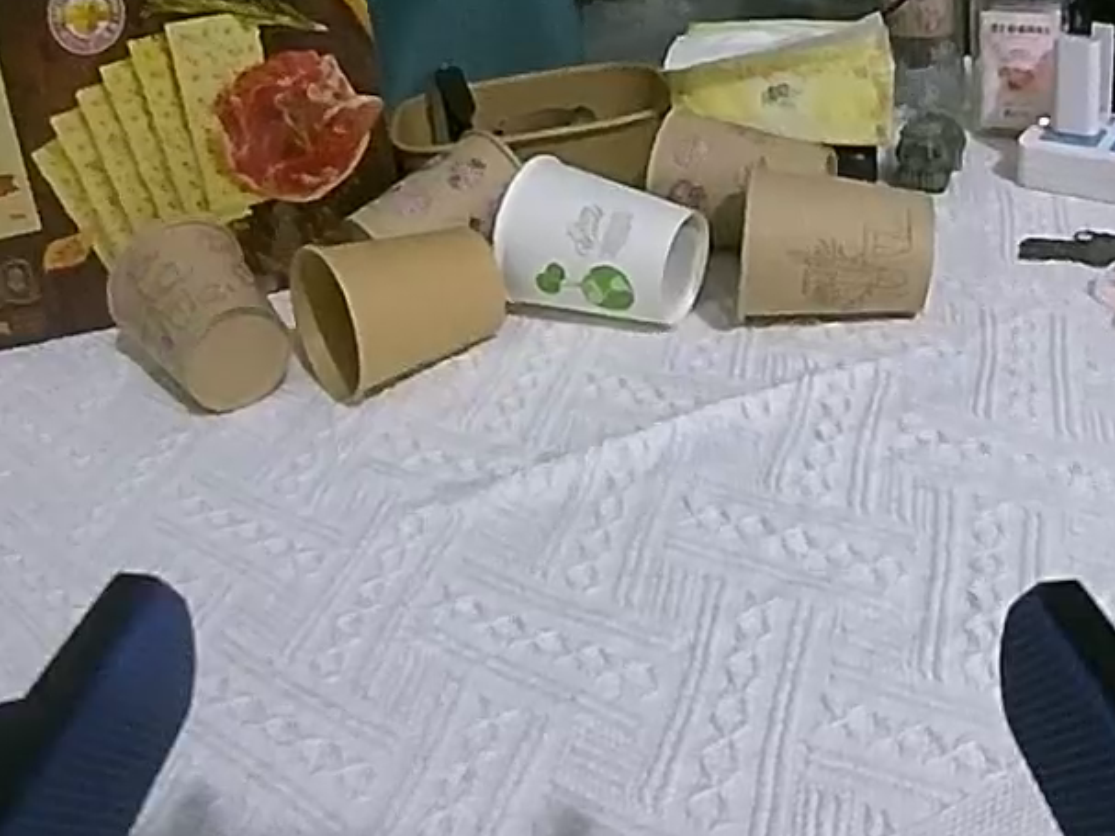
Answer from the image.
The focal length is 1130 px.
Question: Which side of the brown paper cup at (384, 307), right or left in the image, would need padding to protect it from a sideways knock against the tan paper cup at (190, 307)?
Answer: left

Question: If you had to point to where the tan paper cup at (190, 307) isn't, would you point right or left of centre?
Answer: right

